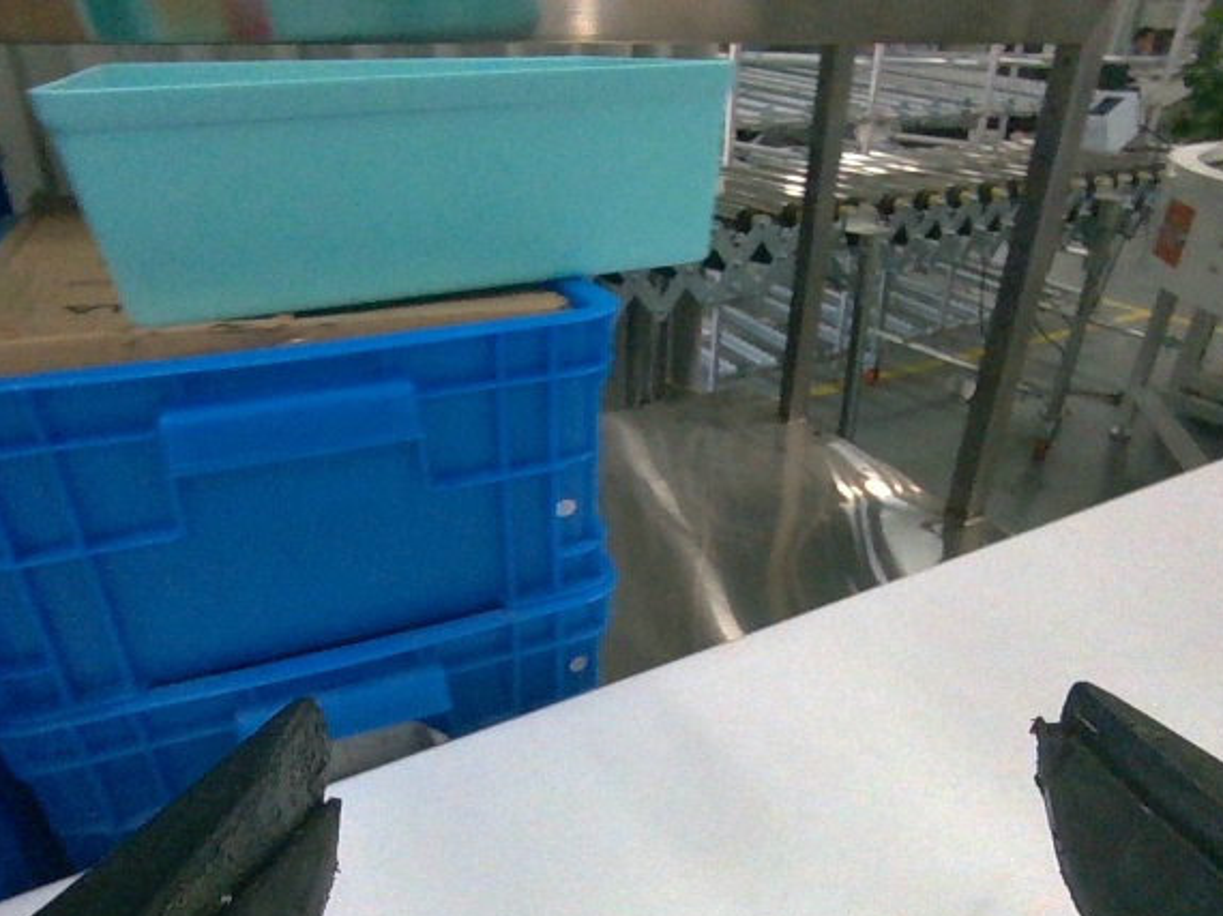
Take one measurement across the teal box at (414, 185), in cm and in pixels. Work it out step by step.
Physical size: about 32.0 cm
Edges: (77, 197), (718, 176)
Size in the image = sqrt((718 - 77)^2 + (197 - 176)^2) = 641 px
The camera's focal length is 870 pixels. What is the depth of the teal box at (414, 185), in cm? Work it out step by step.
Distance = focal length * physical size / size in the image = 870 * 32.0 / 641 = 43.4 cm
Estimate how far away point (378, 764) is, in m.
0.458
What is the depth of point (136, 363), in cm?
37.5
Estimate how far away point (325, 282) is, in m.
0.450
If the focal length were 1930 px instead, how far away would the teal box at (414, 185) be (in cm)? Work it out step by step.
Distance = focal length * physical size / size in the image = 1930 * 32.0 / 641 = 96.3 cm
